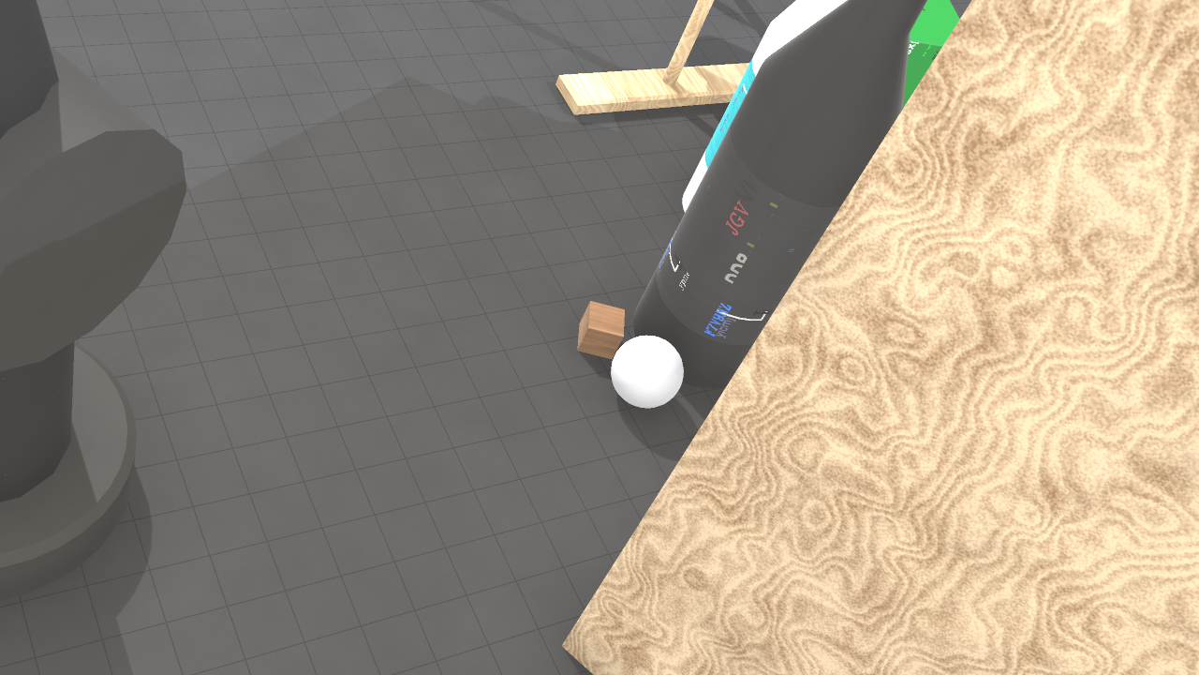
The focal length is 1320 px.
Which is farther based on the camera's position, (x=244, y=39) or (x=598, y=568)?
(x=244, y=39)

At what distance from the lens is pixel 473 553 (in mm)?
641

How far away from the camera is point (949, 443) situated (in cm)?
42.9

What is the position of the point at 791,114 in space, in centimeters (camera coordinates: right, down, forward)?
(9.0, -10.5, 62.3)

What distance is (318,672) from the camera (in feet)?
1.897

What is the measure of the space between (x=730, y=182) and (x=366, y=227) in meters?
0.218

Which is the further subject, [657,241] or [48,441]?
[657,241]

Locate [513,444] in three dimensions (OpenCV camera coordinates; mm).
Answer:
(-45, 56, 690)

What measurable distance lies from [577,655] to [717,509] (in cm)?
14.8

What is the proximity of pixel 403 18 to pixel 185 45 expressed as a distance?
150 millimetres

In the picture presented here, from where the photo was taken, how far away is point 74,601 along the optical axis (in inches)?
22.20

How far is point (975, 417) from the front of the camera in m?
0.418

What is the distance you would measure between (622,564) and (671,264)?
21.2cm

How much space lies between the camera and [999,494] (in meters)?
0.427

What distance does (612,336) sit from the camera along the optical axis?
735mm

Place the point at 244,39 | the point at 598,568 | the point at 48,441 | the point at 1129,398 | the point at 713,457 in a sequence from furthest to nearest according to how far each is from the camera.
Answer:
the point at 244,39
the point at 598,568
the point at 48,441
the point at 713,457
the point at 1129,398

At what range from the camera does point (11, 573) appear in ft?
1.765

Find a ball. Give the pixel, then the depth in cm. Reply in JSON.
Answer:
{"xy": [646, 371], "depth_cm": 70.5}
